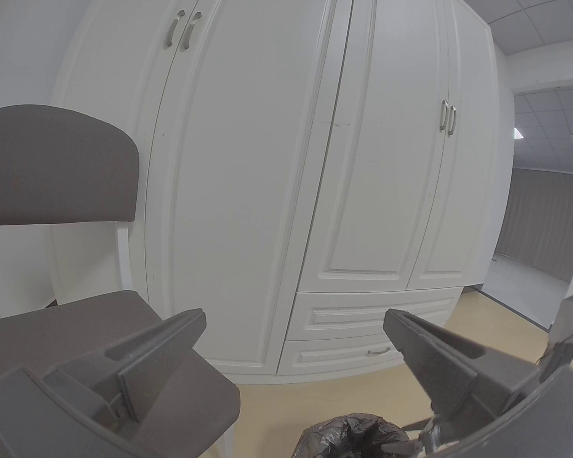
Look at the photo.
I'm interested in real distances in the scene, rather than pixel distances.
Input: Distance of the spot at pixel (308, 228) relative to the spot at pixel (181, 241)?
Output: 0.307 meters
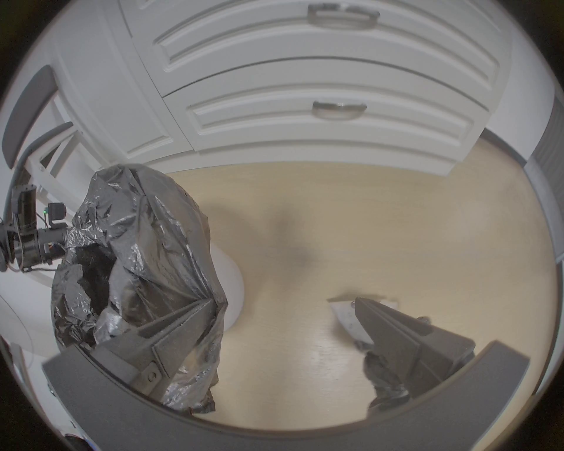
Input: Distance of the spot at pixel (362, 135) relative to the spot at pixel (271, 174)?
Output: 0.253 meters
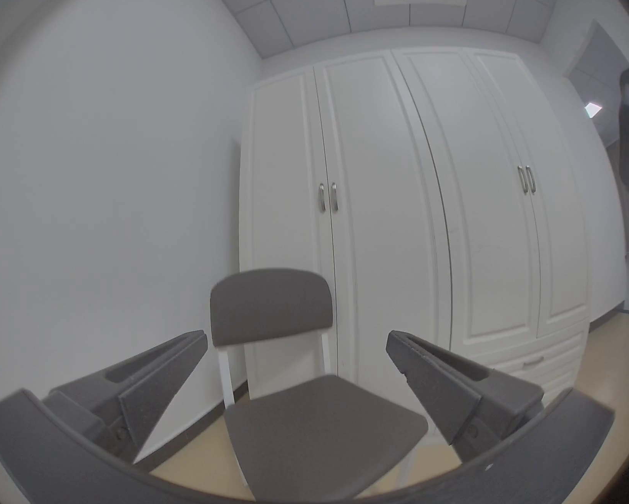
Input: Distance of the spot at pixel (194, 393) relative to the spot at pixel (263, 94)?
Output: 1.481 meters
